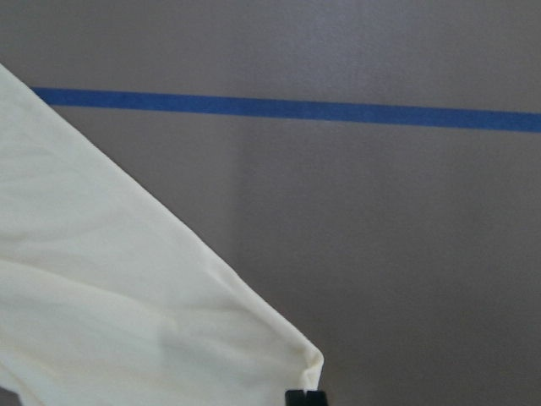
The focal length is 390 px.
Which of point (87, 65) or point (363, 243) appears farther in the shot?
point (87, 65)

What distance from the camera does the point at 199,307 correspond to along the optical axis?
0.184 metres

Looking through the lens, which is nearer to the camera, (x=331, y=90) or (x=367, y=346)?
(x=367, y=346)

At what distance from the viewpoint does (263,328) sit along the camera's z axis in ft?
0.589

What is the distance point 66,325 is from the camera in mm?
187

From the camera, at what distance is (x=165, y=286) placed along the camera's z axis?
18.7cm

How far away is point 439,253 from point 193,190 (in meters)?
0.123

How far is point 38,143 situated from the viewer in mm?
212

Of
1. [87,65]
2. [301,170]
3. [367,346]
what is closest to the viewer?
[367,346]

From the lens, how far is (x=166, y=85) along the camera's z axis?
214 millimetres

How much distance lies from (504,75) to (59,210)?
0.779ft

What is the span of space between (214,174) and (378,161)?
3.25 inches

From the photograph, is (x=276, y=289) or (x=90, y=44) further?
(x=90, y=44)

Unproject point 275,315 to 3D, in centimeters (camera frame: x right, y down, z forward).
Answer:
(0.2, 5.3, 18.0)

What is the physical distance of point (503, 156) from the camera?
18.9cm

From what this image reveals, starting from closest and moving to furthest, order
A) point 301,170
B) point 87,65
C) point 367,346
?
point 367,346 < point 301,170 < point 87,65

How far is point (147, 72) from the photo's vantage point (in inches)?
8.52

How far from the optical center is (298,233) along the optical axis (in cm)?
18.9

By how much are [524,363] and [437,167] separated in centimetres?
9.4

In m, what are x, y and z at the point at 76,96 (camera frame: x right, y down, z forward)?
(-0.108, -0.059, 0.217)

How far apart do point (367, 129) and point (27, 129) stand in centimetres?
18.3

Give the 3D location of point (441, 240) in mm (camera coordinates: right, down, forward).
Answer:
(79, 18, 183)

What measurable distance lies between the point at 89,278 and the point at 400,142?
167mm
